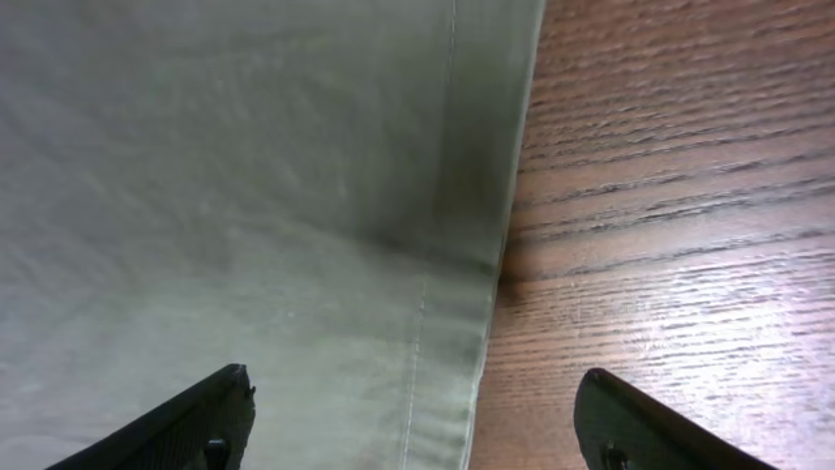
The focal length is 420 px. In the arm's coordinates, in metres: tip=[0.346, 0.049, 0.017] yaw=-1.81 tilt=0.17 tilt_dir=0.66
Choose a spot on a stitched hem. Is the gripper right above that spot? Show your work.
Stitched hem: at (431, 261)
Where the gripper would land: (427, 319)
Error right in the image ≈ 0.001 m
Error up in the image ≈ 0.018 m
Image right, in the arm's axes = (cos(yaw), sin(yaw)) = (cos(-1.81), sin(-1.81)) = (-0.237, -0.972)
Image up, in the arm's axes = (-sin(yaw), cos(yaw)) = (0.972, -0.237)
Move = error right × image right + error up × image up = 0.001 × (-0.237, -0.972) + 0.018 × (0.972, -0.237) = (0.017, -0.005) m
New position = tip + move = (0.346, 0.049) + (0.017, -0.005) = (0.363, 0.044) m
Distance to move = √(0.017² + (-0.005)²) = 0.018 m
Lined up (within 0.02 m)? 0.018 < 0.02, so yes
